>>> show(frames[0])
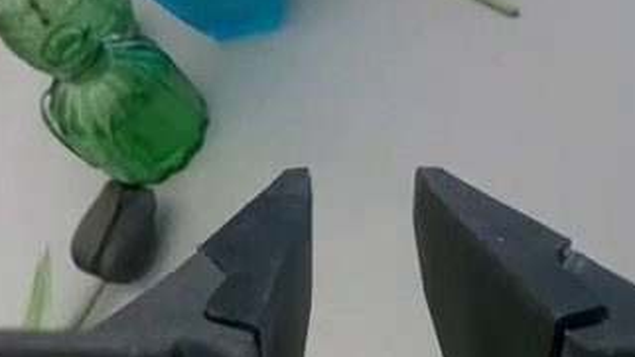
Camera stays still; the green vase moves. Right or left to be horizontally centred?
right
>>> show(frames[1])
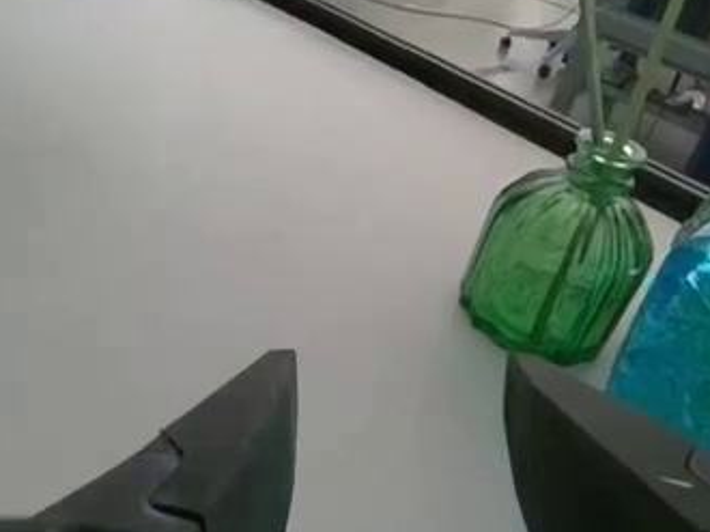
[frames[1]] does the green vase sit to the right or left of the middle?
right
